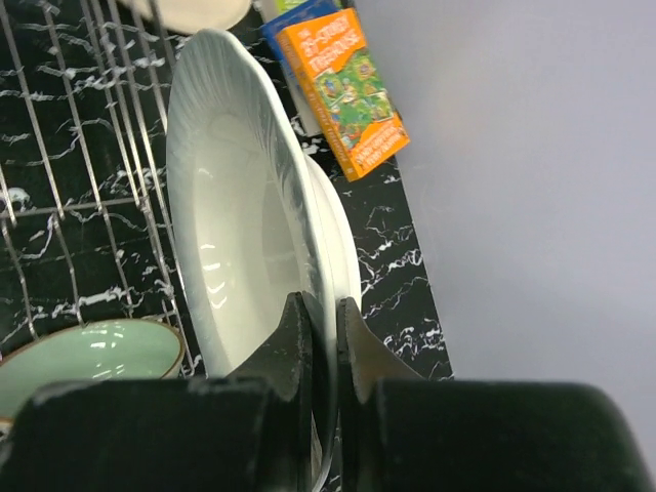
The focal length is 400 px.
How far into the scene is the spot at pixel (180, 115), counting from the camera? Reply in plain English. 19.1 cm.
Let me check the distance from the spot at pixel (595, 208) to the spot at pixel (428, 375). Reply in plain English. Somewhere around 34.6 cm.
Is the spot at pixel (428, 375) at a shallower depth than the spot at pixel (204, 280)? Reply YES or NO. NO.
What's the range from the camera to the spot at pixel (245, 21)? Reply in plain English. I'd say 49.5 cm.
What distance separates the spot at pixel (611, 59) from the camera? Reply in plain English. It's about 42.8 cm away.
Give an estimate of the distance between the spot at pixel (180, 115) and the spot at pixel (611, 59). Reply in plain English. It comes to 46.4 cm.
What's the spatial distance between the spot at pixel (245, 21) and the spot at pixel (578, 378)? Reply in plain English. roughly 64.3 cm
